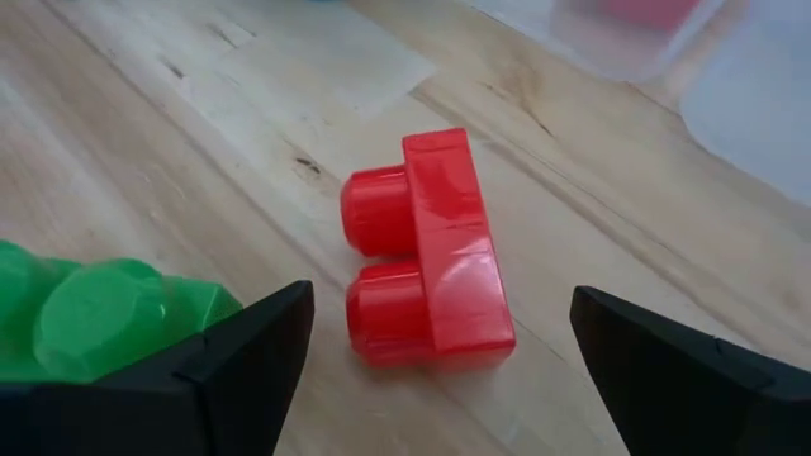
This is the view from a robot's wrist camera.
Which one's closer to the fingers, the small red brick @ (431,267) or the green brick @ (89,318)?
The small red brick
